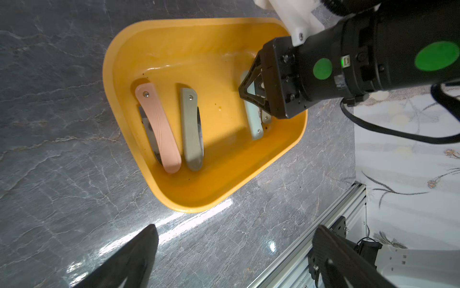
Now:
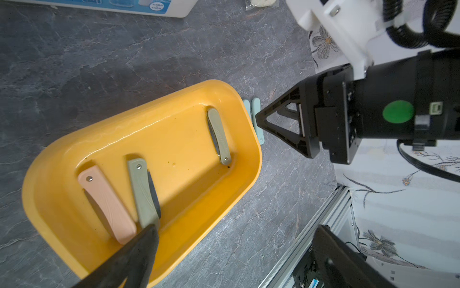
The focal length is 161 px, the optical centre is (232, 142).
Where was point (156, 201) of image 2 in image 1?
[201, 140]
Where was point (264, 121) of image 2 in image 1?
moved
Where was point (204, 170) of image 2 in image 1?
[245, 124]
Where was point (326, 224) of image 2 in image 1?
[342, 215]
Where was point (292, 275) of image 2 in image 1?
[307, 256]
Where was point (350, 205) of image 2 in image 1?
[364, 204]
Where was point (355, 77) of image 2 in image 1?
moved
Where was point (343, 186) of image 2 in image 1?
[360, 184]
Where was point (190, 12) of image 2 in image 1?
out of view
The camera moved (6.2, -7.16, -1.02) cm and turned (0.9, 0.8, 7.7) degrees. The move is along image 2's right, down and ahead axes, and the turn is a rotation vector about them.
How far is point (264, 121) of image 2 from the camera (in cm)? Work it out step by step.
In image 1: it moved, so can't triangulate
Estimated depth ≈ 19.2 cm
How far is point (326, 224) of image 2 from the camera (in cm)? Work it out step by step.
In image 1: (342, 215)
Lens distortion: small, but non-square pixels can throw off triangulation
Estimated depth ≈ 51.9 cm
